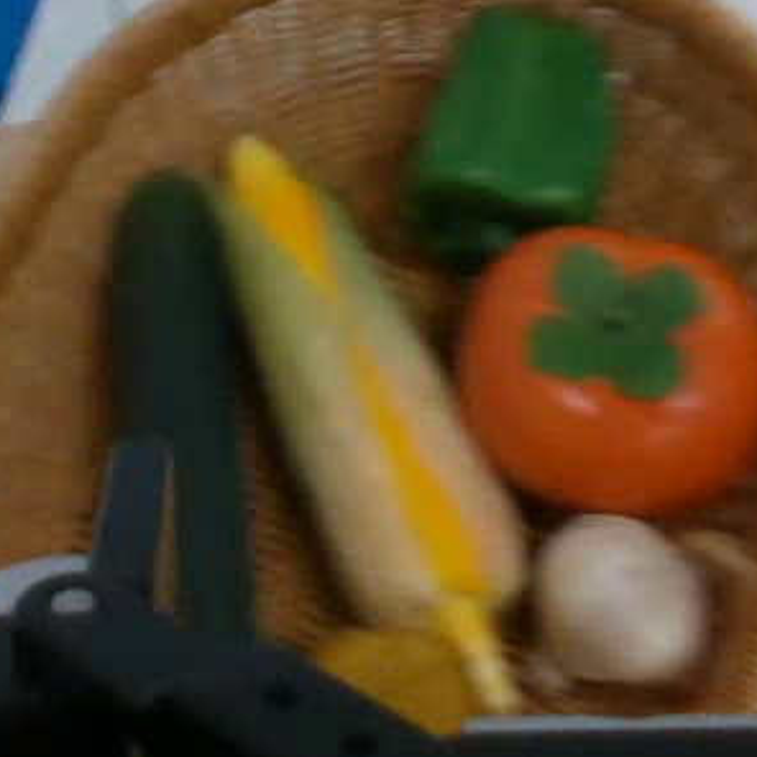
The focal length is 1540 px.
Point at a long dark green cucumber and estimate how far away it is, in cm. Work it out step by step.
Location: (172, 331)
Endpoints: (115, 409), (237, 401)
Apparent size = √((237 - 115)² + (409 - 401)²) = 122 px
Actual size ≈ 3.8 cm
Distance = focal length · actual size / apparent size = 1540 · 3.8 / 122 = 48.0 cm
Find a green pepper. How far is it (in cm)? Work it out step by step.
Location: (515, 149)
Endpoints: (482, 263), (550, 19)
Apparent size = √((550 - 482)² + (263 - 19)²) = 253 px
Actual size ≈ 8.4 cm
Distance = focal length · actual size / apparent size = 1540 · 8.4 / 253 = 51.1 cm
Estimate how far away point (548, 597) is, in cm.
43.7
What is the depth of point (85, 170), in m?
0.522
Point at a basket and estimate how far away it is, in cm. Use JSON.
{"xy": [310, 42], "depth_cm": 54.8}
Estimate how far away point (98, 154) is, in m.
0.525
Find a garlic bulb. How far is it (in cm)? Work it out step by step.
Location: (622, 604)
Endpoints: (535, 599), (707, 599)
Apparent size = 707 - 535 = 172 px
Actual size ≈ 4.6 cm
Distance = focal length · actual size / apparent size = 1540 · 4.6 / 172 = 41.2 cm
